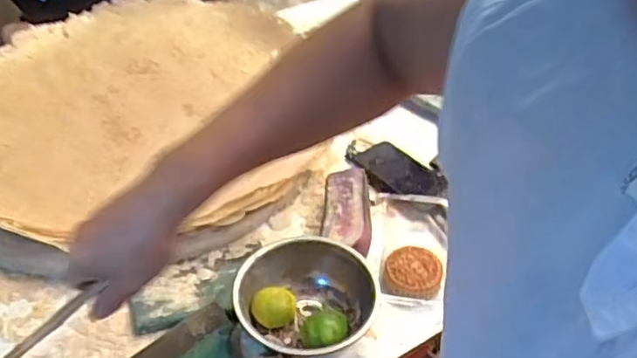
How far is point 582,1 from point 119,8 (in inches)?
42.99

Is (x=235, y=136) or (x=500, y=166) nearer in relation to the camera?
(x=500, y=166)

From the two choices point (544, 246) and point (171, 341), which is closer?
point (544, 246)

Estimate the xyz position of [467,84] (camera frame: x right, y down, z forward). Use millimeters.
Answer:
(71, -45, 288)

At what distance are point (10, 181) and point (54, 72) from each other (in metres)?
0.317

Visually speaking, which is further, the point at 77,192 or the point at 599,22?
the point at 77,192

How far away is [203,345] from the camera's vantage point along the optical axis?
0.694 m

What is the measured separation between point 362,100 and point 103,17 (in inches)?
34.53

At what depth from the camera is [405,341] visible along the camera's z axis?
0.726m

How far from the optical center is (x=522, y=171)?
26.8 centimetres

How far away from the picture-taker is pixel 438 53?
45.1cm

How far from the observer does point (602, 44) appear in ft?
0.789

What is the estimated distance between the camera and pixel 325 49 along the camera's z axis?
428mm

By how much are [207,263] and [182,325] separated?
0.112m

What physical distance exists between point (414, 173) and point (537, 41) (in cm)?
67.4

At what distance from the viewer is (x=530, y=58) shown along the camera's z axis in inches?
10.35

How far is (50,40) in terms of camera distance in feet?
3.751

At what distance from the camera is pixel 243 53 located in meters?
1.135

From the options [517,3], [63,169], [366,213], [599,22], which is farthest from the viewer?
[63,169]

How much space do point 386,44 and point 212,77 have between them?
0.693 metres

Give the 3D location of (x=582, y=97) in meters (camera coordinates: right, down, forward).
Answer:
(0.107, -0.033, 0.245)

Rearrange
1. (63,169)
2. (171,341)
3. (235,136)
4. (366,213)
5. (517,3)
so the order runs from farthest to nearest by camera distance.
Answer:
1. (63,169)
2. (366,213)
3. (171,341)
4. (235,136)
5. (517,3)

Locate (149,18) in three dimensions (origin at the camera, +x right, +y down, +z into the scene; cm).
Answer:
(-32.6, -30.9, 117.2)
